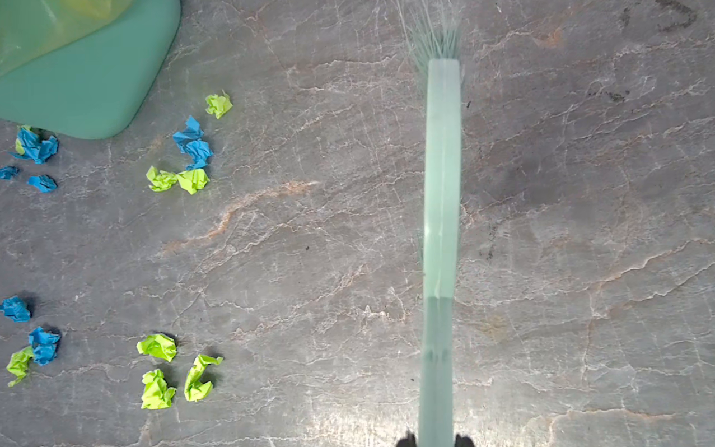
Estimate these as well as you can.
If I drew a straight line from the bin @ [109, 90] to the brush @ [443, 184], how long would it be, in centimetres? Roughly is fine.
Best guess: 41 cm.
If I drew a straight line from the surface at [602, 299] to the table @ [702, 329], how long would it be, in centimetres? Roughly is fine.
Best guess: 6 cm.
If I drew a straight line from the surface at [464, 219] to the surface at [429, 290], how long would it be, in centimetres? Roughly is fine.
Best guess: 19 cm.
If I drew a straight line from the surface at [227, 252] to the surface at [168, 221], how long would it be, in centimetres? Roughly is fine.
Best guess: 8 cm.
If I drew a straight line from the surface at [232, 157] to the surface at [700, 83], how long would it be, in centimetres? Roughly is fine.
Best guess: 39 cm.
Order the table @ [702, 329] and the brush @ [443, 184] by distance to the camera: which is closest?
The brush is the nearer one.
